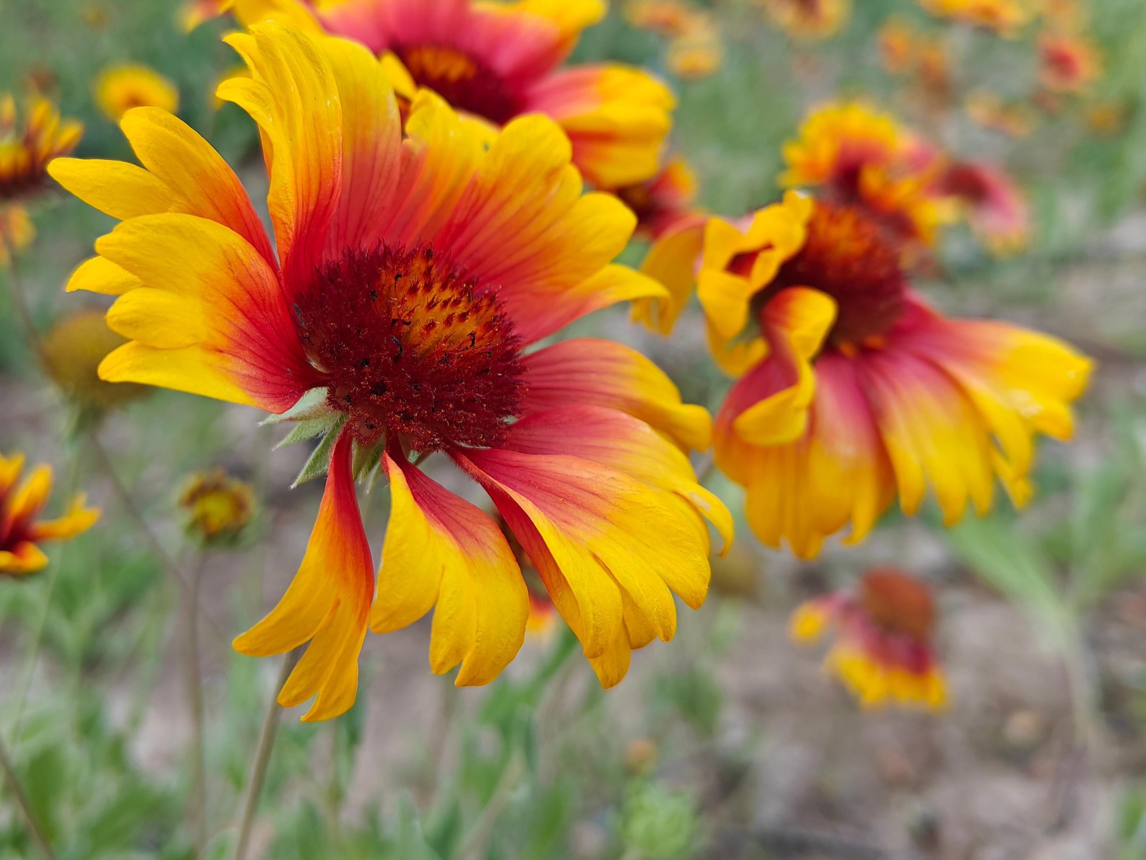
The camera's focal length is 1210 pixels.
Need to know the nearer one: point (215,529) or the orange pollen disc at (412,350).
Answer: the orange pollen disc at (412,350)
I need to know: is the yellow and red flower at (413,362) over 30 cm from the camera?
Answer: no
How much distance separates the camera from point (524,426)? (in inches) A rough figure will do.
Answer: about 5 in
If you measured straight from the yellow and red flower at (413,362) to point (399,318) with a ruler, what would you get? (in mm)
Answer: about 5 mm
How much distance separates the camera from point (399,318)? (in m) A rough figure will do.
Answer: about 0.12 m
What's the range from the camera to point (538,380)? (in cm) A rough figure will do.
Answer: about 13 cm
